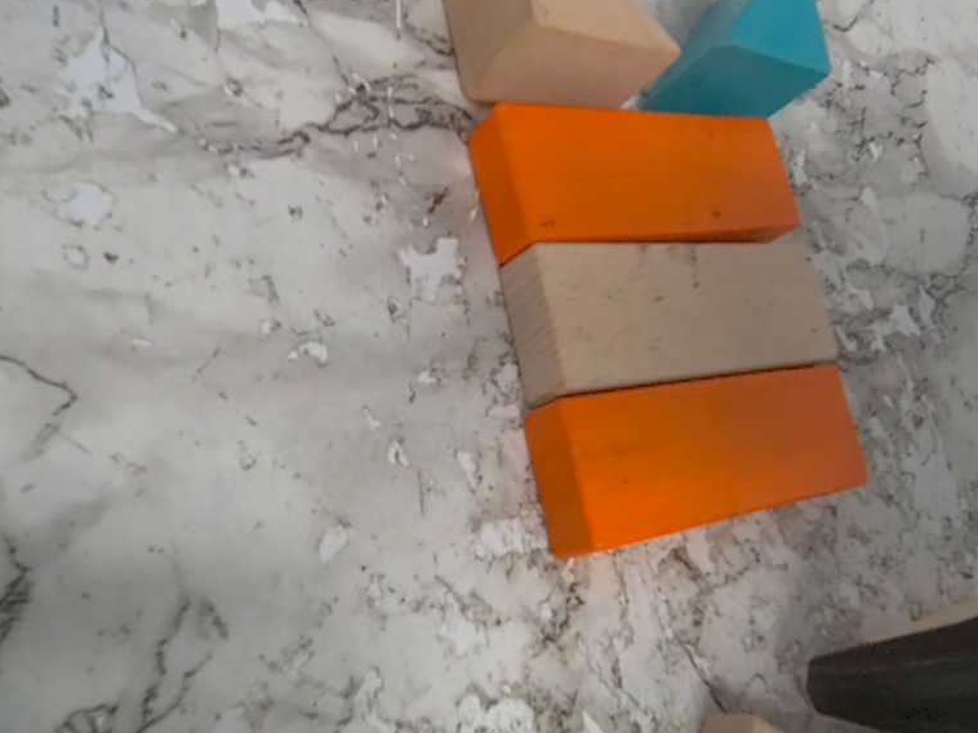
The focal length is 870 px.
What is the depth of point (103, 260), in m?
0.15
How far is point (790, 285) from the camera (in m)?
0.21
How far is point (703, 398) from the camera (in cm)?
18.9
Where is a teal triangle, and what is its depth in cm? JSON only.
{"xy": [752, 52], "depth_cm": 20.5}
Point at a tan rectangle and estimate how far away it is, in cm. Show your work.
Location: (623, 315)
Edges: (657, 244), (678, 381)
Size in pixels = √((678 - 657)² + (381 - 244)²) = 139 px
Physical size ≈ 2.9 cm
Depth = focal length · physical size / size in pixels = 870 · 2.9 / 139 = 18.2 cm
